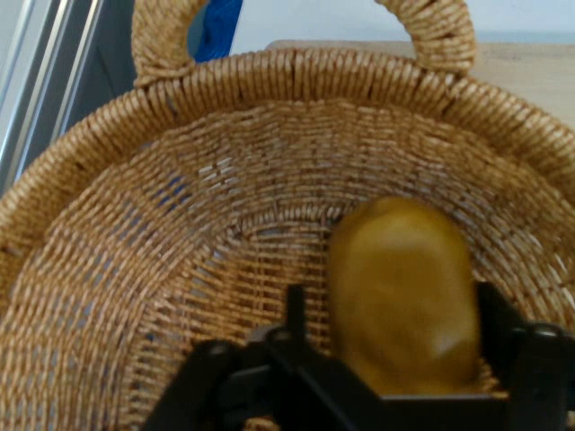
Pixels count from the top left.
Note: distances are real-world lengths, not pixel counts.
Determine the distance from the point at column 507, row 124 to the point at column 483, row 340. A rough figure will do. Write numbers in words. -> seven centimetres
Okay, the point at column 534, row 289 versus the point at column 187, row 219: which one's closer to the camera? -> the point at column 534, row 289
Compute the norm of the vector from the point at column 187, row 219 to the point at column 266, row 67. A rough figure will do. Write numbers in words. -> nine centimetres
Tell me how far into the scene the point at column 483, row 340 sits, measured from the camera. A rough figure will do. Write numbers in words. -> seventeen centimetres
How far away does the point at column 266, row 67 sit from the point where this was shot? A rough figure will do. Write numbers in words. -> nineteen centimetres
